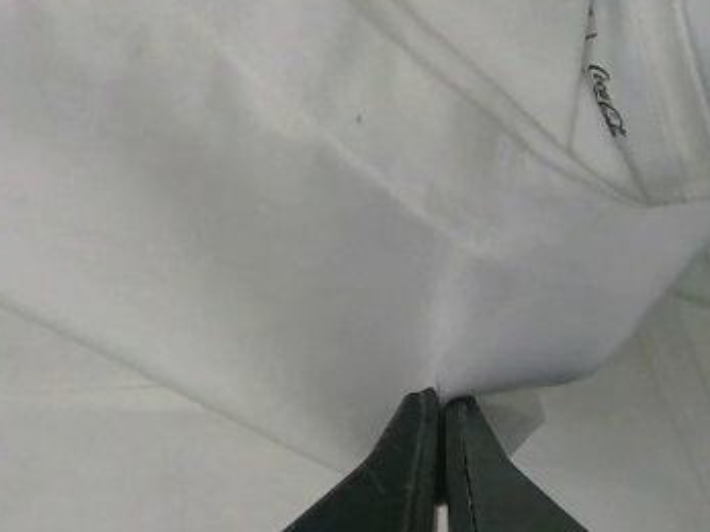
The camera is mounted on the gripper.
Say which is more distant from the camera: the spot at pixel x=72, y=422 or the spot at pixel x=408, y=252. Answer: The spot at pixel x=72, y=422.
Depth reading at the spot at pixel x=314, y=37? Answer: About 17.9 cm.
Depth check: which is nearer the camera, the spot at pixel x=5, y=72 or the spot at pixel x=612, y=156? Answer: The spot at pixel x=612, y=156.
